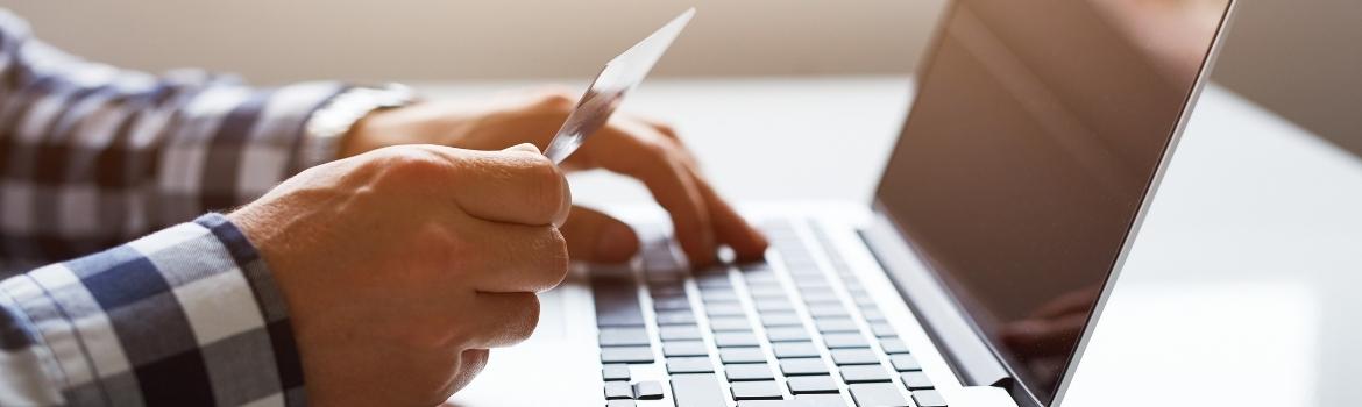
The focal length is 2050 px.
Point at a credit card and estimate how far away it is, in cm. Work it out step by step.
Position in the image: (614, 88)
Endpoints: (550, 158), (690, 8)
Apparent span = √((690 - 550)² + (158 - 8)²) = 205 px
True span ≈ 7.4 cm
Distance from the camera = focal length × true span / apparent span = 2050 × 7.4 / 205 = 74.0 cm
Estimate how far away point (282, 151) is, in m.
0.917
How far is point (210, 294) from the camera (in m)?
0.642
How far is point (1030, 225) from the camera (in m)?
0.758
